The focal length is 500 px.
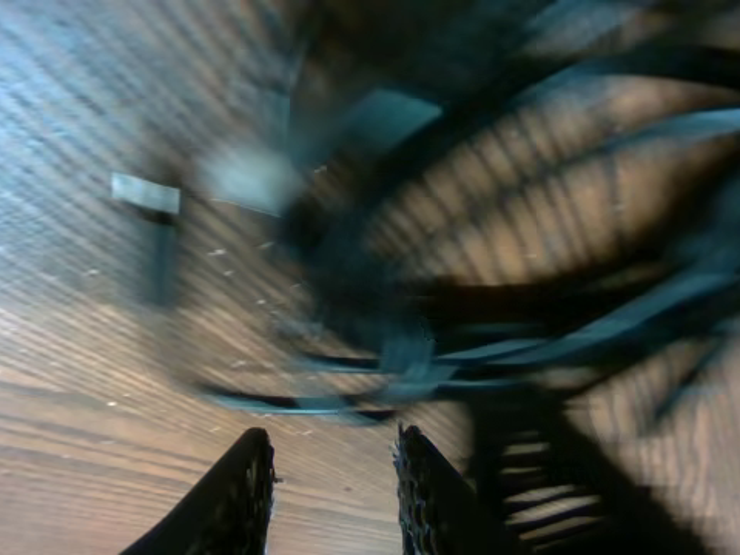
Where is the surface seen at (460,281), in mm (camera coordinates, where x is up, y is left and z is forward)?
(-1, -23, 131)

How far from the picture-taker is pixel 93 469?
0.578 feet

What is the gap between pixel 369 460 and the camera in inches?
8.37

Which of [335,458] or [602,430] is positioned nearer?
[335,458]

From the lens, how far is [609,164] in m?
0.110

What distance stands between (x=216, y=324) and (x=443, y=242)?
6.0 cm

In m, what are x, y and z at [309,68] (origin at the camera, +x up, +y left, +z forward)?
(0.034, 0.010, 0.081)

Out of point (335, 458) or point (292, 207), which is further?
point (335, 458)

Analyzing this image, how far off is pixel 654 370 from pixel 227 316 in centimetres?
16.0

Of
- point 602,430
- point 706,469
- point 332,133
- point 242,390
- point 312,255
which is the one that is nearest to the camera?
point 332,133

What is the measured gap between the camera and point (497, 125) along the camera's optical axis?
0.097 meters

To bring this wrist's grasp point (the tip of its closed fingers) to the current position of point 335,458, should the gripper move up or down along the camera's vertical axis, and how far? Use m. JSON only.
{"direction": "down", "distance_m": 0.041}

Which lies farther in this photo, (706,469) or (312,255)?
(706,469)

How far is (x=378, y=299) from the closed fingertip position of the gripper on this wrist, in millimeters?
46

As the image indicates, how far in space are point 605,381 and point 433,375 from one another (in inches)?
2.87

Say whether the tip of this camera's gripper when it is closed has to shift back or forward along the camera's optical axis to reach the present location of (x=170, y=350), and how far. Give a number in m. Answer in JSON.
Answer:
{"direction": "forward", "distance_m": 0.036}

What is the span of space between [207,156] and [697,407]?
0.239 metres

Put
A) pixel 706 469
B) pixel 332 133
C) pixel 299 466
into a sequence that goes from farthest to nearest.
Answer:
pixel 706 469
pixel 299 466
pixel 332 133

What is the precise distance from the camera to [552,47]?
0.087 metres

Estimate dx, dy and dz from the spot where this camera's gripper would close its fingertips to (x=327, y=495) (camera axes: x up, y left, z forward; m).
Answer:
(-0.070, 0.014, 0.142)

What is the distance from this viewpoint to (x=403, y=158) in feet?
0.323

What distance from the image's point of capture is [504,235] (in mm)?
121

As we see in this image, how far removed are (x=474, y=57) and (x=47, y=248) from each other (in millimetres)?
90

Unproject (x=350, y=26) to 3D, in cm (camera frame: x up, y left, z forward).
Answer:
(3.9, 0.3, 7.8)

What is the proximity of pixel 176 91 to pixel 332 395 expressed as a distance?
0.366 ft

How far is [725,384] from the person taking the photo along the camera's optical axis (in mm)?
216

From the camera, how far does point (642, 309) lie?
0.158 metres
